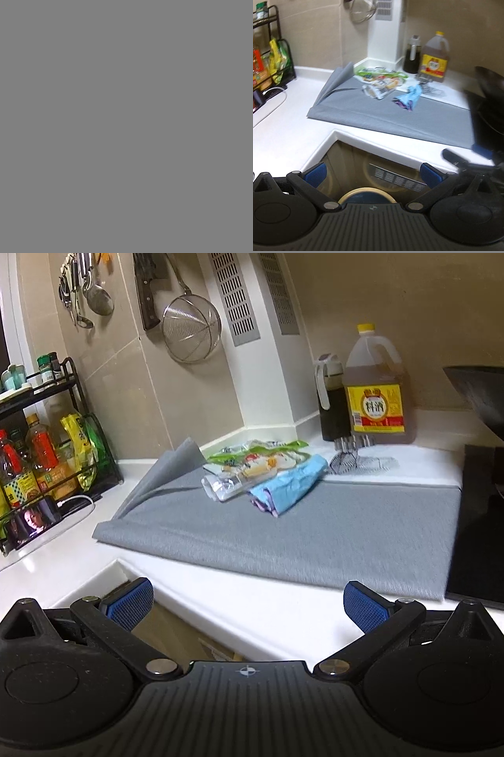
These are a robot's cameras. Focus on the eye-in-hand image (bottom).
What's the distance from my viewpoint to the dark bottle located at (332,407)? Answer: Somewhere near 608 mm.
What is the depth value of the phone located at (34,521)? Answer: 600 mm.
Could you tell me how far apart the grey mat located at (310,533) and the spot at (168,291) really are? Answer: roughly 581 mm
The large jug located at (377,400) and the grey mat located at (310,533): which one is nearer to the camera? Answer: The grey mat, it seems.
depth of the spot at (209,591) Answer: It's roughly 295 mm from the lens.
Range to the spot at (51,440)? Answer: That's 639 mm.
Camera distance of the spot at (269,363)? Answer: That's 609 mm.
Relative to the camera, is the spot at (480,536) nearer than the spot at (284,298)? (Y/N) Answer: Y
